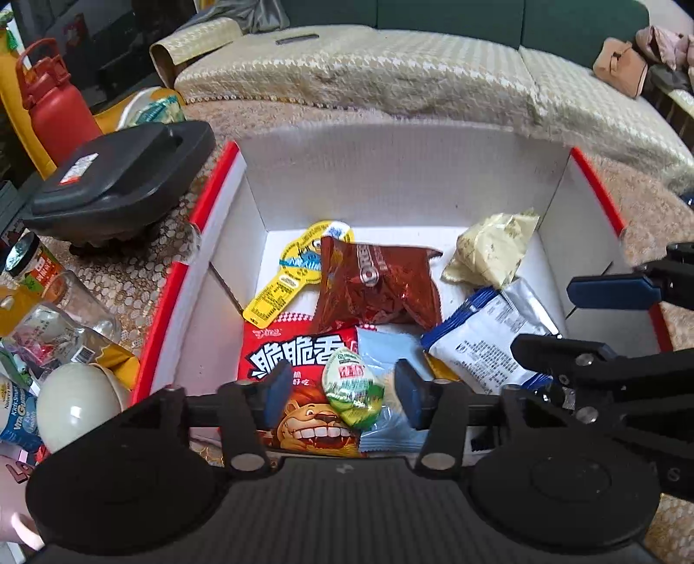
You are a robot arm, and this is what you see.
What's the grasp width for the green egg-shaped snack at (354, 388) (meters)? I'd estimate 0.031 m.
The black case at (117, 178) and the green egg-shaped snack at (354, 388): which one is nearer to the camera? It's the green egg-shaped snack.
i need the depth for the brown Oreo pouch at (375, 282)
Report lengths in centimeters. Estimated at 20.7 cm.
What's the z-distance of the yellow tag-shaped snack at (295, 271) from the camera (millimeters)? That's 261 mm.
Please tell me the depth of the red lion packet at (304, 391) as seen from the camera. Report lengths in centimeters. It's about 19.0 cm away.
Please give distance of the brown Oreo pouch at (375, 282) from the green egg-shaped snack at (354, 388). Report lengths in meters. That's roughly 0.069 m.
